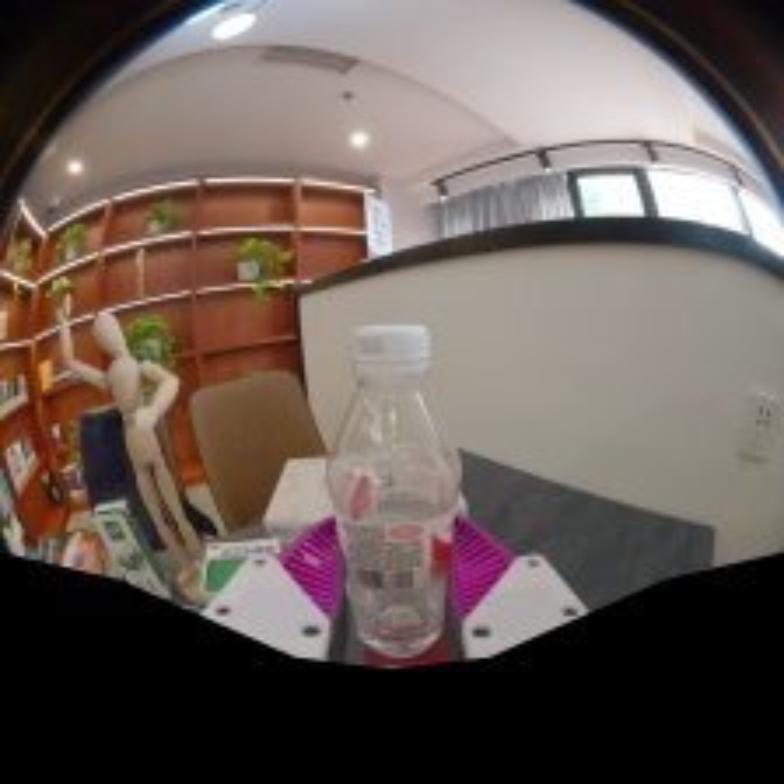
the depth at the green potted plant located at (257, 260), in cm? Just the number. 184.6
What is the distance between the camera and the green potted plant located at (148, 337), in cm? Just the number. 149.6
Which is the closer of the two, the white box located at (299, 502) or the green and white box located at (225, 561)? green and white box
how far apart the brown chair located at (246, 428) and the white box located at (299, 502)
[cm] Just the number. 59.0
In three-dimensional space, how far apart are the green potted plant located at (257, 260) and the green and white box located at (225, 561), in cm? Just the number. 209.5
